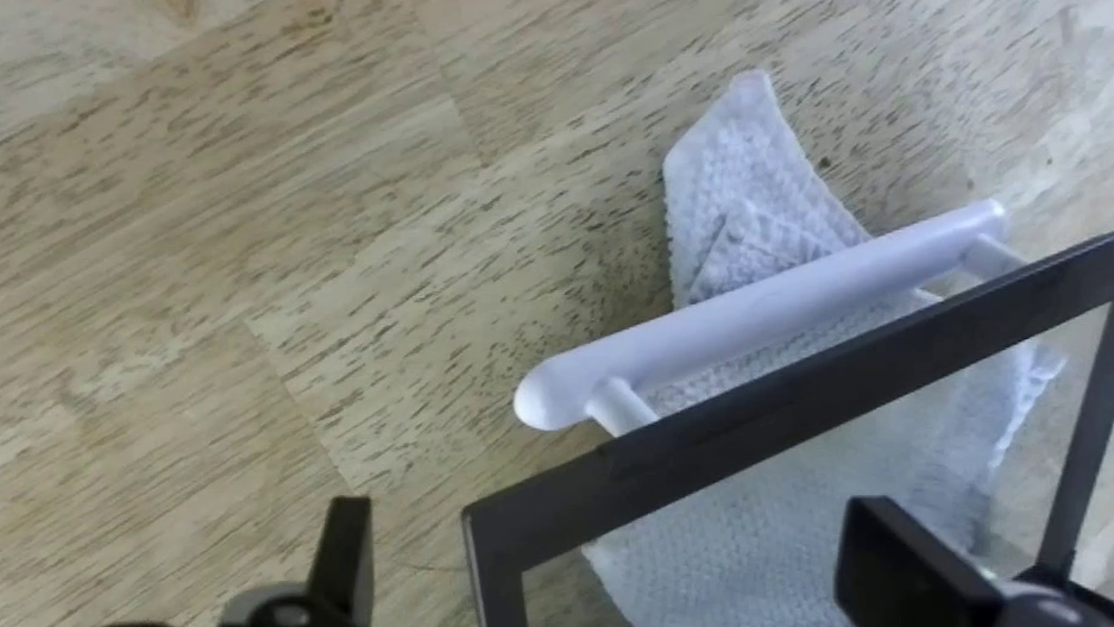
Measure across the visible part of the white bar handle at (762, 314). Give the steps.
True span ≈ 2.1 cm
Edge pixels: (752, 283), (773, 344)
Span in pixels = √((773 − 752)² + (344 − 283)²) = 65 px
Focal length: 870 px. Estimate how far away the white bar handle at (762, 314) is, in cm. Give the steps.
Depth = focal length × true span / span in pixels = 870 × 2.1 / 65 = 28.1 cm
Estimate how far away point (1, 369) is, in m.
0.208
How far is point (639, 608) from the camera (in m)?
0.282
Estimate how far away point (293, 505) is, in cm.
24.7
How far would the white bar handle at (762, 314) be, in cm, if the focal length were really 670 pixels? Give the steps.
Depth = focal length × true span / span in pixels = 670 × 2.1 / 65 = 21.6 cm
